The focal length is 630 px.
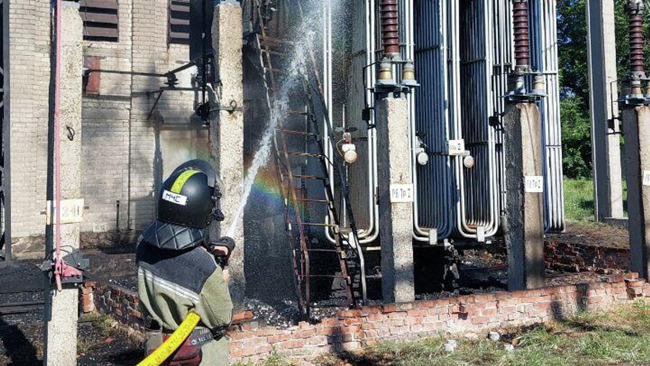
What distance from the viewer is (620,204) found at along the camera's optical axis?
15695mm

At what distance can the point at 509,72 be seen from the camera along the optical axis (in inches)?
398

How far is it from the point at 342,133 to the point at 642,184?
14.1ft

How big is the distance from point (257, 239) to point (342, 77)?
3480 millimetres

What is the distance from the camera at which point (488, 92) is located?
10273 millimetres

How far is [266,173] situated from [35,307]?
422 cm

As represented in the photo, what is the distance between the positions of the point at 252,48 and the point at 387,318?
235 inches

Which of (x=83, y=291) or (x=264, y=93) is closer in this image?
(x=83, y=291)

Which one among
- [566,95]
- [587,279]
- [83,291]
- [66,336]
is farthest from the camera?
[566,95]

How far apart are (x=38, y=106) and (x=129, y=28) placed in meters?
2.93

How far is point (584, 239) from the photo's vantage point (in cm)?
1373

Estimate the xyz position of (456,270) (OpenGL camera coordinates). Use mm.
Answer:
(2033, -1349, -9672)

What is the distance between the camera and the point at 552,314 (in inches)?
293

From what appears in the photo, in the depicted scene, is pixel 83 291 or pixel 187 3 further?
pixel 187 3

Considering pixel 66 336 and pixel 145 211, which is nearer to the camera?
pixel 66 336

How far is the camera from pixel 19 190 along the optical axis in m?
13.9

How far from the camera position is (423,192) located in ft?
32.8

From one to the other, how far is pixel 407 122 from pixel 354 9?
10.6ft

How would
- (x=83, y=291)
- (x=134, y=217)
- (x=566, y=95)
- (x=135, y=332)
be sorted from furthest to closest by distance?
(x=566, y=95)
(x=134, y=217)
(x=83, y=291)
(x=135, y=332)

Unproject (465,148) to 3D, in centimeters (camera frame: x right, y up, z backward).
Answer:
(239, 58, -1066)

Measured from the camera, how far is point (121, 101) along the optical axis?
1527 cm

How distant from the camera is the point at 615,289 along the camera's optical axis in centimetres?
808

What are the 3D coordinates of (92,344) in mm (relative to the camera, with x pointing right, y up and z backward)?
(-2600, -1802, -7008)
